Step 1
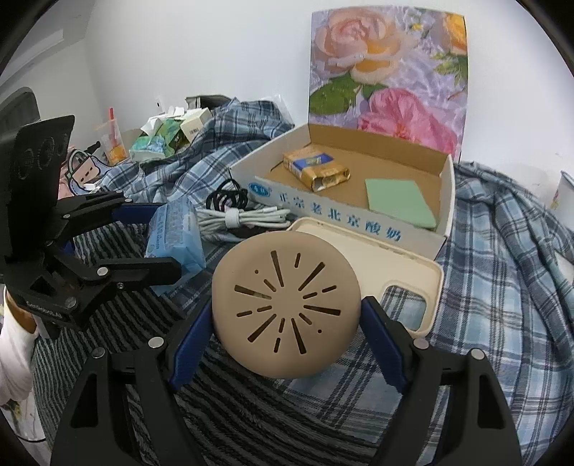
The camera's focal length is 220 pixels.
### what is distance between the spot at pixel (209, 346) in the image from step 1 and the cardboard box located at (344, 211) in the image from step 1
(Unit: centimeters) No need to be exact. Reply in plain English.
Approximately 15 cm.

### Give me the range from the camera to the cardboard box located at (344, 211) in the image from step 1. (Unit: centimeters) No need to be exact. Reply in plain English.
The depth is 18 cm.

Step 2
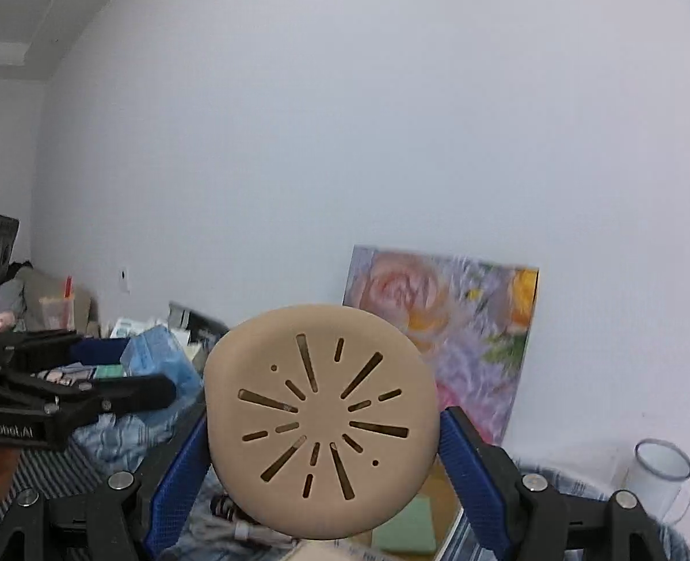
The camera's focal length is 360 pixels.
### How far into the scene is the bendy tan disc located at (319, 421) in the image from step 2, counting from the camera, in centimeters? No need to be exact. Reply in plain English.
Approximately 10 cm.

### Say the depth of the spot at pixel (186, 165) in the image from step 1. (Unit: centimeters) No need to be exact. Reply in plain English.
That's 35 cm.

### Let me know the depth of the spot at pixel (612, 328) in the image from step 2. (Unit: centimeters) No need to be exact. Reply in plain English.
I'd say 39 cm.

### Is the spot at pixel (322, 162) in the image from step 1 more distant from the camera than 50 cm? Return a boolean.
false

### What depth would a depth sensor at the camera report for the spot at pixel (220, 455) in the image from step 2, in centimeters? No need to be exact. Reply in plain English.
It's about 9 cm away.

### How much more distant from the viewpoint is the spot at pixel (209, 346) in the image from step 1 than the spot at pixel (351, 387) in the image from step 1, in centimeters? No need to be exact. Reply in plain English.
2 cm behind.

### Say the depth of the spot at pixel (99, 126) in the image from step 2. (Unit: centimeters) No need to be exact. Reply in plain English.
I'd estimate 113 cm.

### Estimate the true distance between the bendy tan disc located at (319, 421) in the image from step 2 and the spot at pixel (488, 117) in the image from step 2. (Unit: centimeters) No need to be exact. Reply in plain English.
52 cm

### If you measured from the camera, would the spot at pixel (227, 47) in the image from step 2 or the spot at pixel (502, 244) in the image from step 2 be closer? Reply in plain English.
Pretty sure it's the spot at pixel (502, 244) in the image from step 2.

